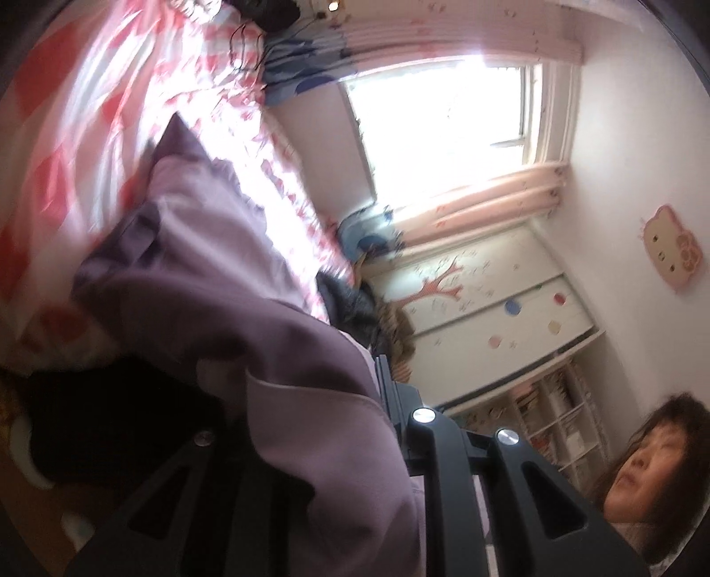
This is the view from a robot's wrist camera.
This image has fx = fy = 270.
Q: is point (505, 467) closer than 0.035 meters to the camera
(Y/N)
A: N
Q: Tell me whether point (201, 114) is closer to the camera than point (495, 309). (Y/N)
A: Y
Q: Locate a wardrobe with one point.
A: (488, 302)
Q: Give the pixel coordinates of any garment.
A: (249, 310)
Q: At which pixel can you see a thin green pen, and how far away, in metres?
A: Thin green pen not found
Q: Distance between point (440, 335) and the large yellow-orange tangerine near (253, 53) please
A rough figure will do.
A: Large yellow-orange tangerine not found
